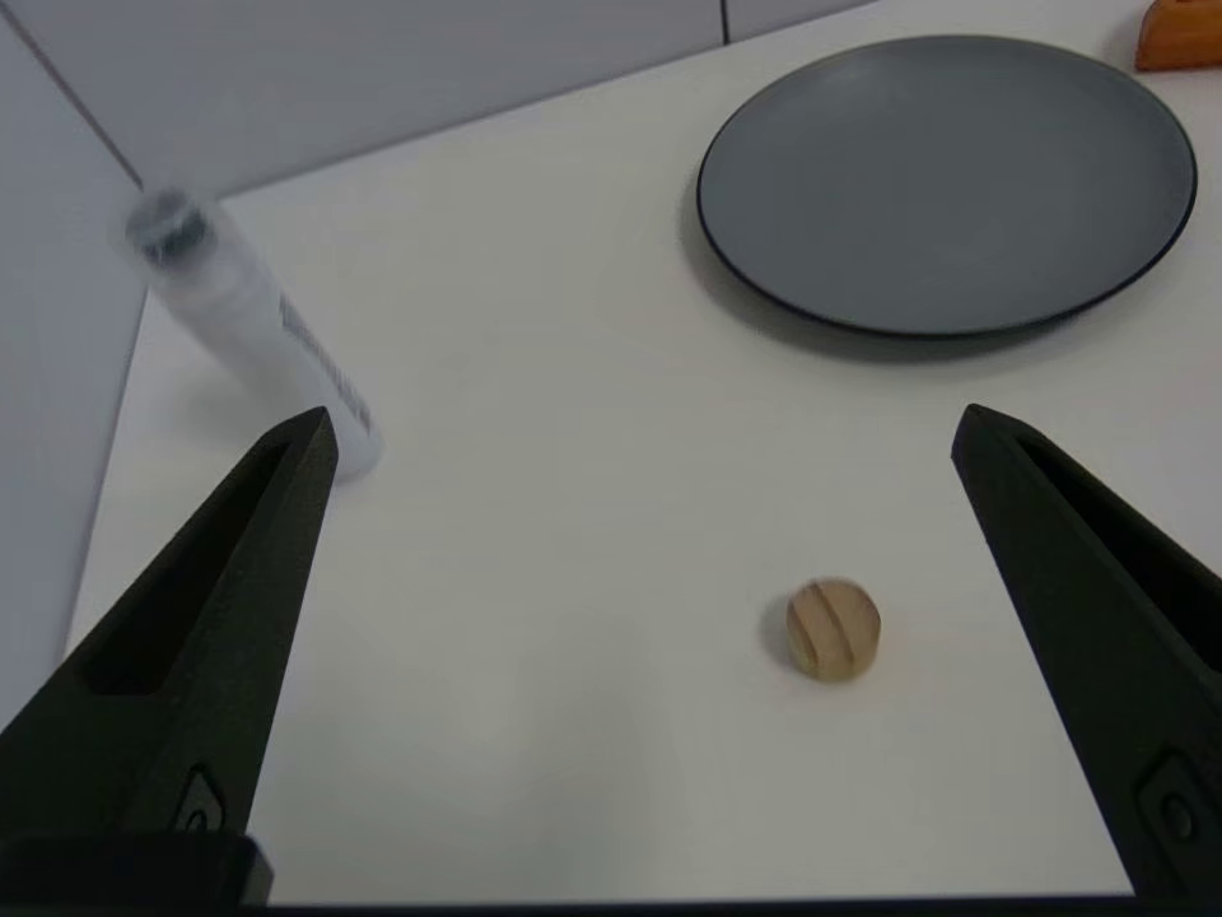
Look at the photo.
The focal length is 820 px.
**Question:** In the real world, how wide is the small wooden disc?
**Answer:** ~1.3 inches.

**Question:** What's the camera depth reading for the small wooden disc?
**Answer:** ~11.1 inches.

